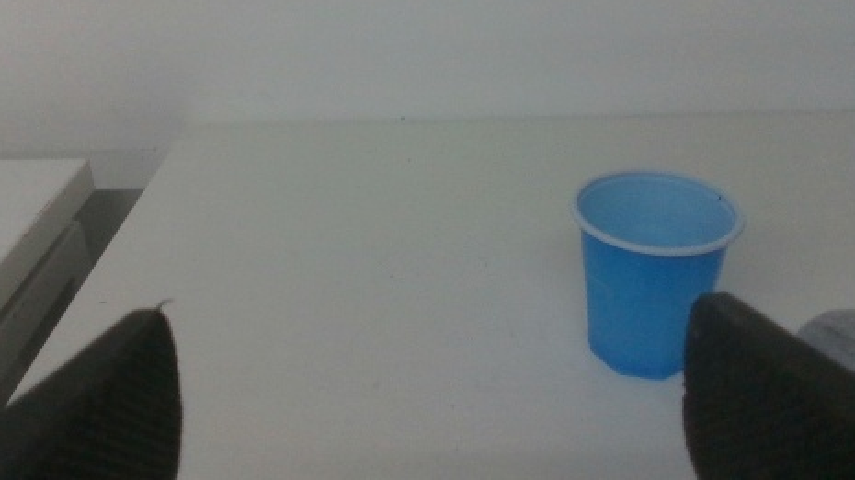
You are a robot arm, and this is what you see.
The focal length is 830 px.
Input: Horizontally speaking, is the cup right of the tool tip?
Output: yes
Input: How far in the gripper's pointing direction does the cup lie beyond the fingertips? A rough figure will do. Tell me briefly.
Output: Estimated 0.25 metres.
